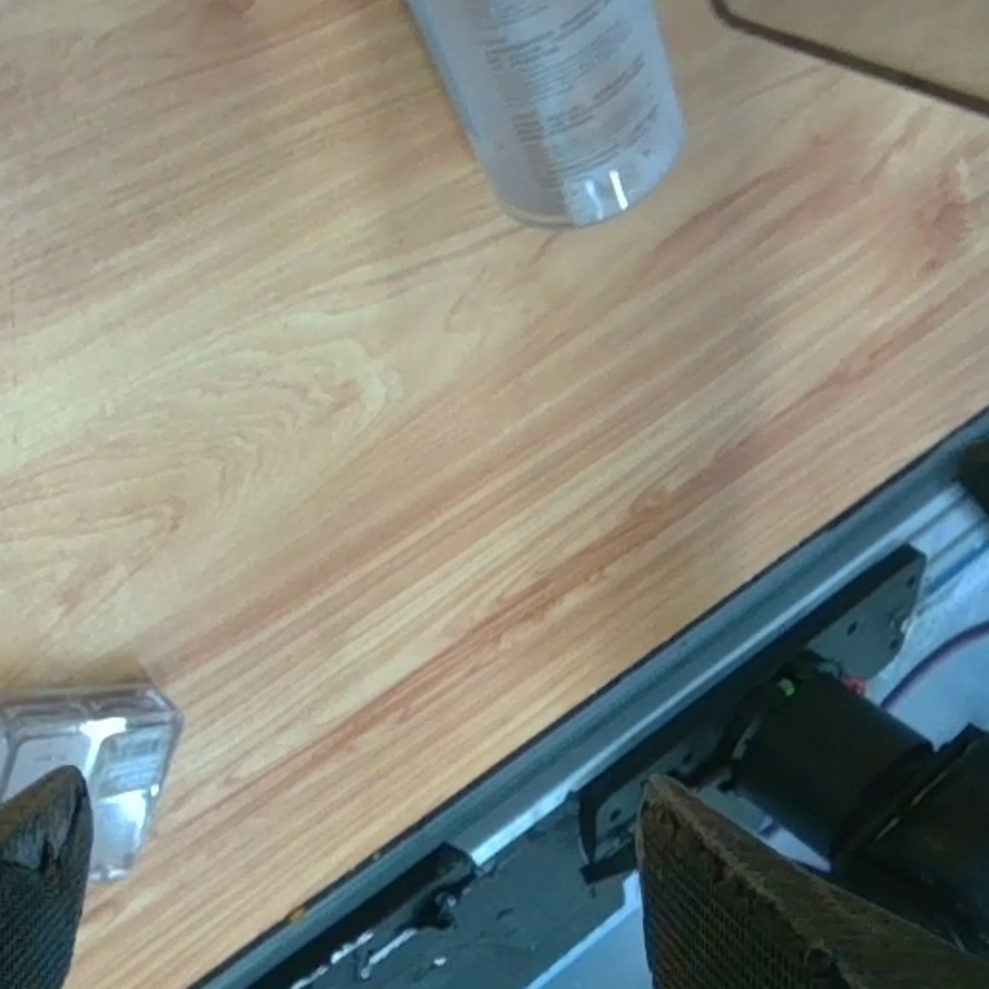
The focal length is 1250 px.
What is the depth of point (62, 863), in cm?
13.2
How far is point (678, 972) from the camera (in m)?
0.13
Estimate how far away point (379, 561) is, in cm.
32.3
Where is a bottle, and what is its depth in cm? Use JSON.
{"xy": [532, 12], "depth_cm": 21.3}
